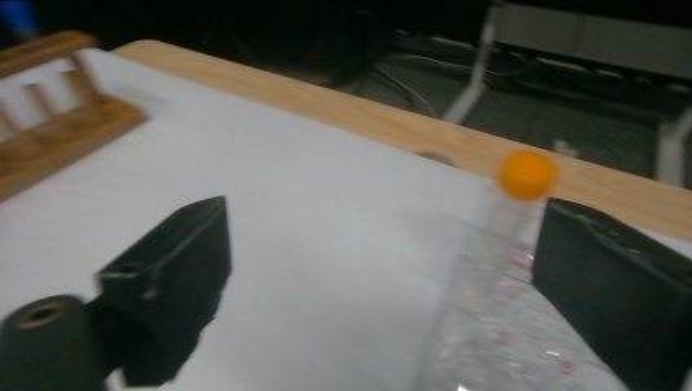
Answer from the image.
deeper object, the orange-capped tube at column 527, row 173 vs the spot at column 116, row 147 ... the spot at column 116, row 147
the spot at column 358, row 82 depth value ... 174cm
depth at the spot at column 575, row 344 ... 20cm
the spot at column 563, row 357 distance from lens ... 19cm
the spot at column 428, row 95 vs the spot at column 141, row 59 farther ... the spot at column 428, row 95
distance the orange-capped tube at column 527, row 173 to the spot at column 575, row 344 ... 12cm
the spot at column 206, row 131 observed depth ... 37cm
